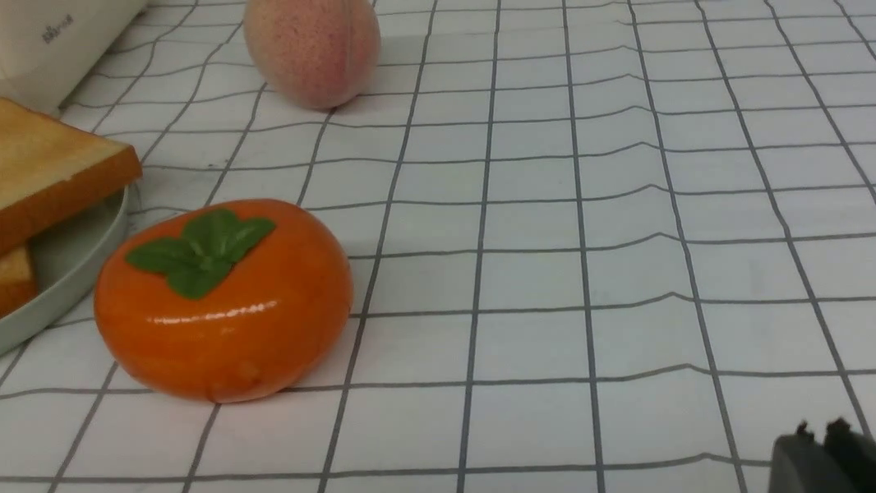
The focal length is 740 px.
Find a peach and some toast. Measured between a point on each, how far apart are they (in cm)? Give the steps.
Peach: pixel (311, 38), depth: about 39.7 cm
Toast: pixel (8, 269), depth: about 31.4 cm
Difference in the image plane: about 16.4 cm
Depth difference = 39.7 - 31.4 = 8.3 cm
Total distance = sqrt(difference in the image plane^2 + depth difference^2) = sqrt(16.4^2 + 8.3^2) = 18.4 cm
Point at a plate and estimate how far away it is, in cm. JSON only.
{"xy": [71, 249], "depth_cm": 35.0}
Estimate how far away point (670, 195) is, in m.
0.36
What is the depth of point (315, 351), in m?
0.27
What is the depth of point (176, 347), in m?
0.24
